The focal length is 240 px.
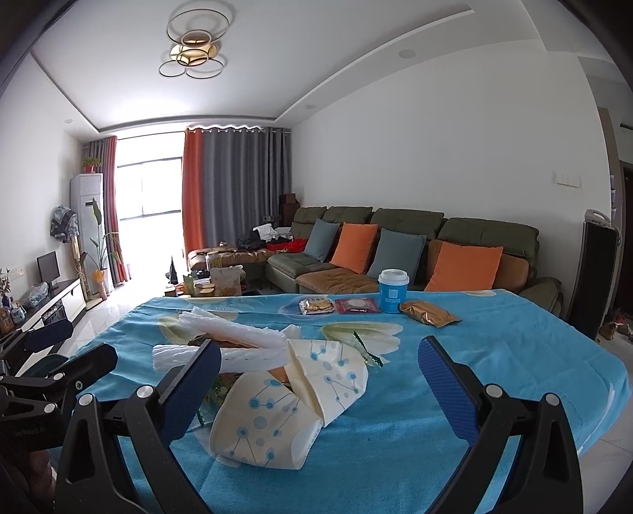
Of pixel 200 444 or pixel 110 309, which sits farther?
pixel 110 309

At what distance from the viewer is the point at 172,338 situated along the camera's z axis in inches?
13.35

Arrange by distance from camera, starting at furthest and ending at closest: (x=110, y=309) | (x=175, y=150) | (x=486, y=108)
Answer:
(x=175, y=150) > (x=110, y=309) > (x=486, y=108)

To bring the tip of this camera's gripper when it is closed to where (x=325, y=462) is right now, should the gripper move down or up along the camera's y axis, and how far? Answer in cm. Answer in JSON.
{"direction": "down", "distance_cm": 12.0}

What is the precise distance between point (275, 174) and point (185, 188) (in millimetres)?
1533

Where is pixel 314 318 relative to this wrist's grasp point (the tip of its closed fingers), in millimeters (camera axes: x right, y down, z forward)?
(-8, 42, 303)

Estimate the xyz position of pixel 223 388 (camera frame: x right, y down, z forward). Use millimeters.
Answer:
(-94, 113, 209)

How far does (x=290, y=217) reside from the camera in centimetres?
373.0

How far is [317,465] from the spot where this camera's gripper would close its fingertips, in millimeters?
124

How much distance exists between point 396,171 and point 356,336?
2.092 meters

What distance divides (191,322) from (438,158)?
6.653ft

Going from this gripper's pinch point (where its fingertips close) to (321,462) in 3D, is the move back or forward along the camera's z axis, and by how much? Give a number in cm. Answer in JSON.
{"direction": "forward", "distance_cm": 2.9}

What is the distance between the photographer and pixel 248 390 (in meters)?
0.180

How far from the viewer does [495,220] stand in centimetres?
130.7

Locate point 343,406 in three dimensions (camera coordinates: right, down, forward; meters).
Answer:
(0.024, 0.126, 0.207)

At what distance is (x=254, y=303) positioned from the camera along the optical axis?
492 mm

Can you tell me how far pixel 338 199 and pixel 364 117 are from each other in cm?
106.3

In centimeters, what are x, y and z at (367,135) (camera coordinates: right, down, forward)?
(53.2, -150.4, 228.1)

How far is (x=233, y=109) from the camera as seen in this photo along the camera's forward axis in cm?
275.3

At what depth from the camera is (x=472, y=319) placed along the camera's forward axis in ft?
1.278

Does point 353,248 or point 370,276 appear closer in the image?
point 370,276

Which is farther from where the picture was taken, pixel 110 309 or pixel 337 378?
pixel 110 309

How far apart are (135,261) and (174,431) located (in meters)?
4.243

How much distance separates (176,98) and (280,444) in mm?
3369

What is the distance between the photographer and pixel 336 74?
1907 mm

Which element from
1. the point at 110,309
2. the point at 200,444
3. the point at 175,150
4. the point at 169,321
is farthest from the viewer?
the point at 175,150

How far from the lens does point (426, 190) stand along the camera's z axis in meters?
1.792
